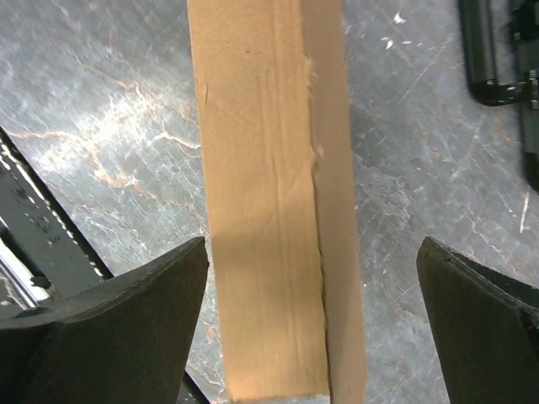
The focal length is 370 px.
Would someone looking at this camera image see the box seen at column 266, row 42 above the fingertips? yes
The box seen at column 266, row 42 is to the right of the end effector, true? no
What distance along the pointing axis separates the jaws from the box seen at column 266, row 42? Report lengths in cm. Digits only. 6.4
